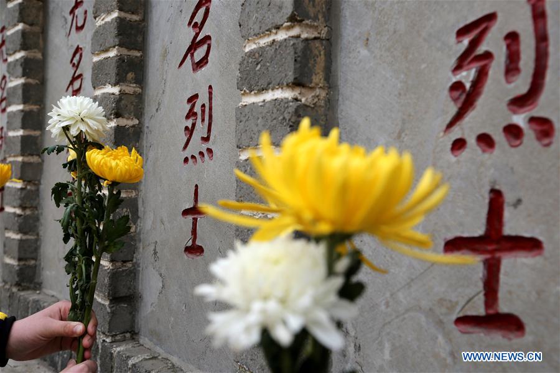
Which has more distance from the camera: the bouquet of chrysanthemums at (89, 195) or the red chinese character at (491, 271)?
The bouquet of chrysanthemums is deeper.

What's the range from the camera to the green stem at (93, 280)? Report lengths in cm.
Estimated at 91.5 cm.

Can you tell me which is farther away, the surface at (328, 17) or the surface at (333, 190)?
Farther: the surface at (328, 17)

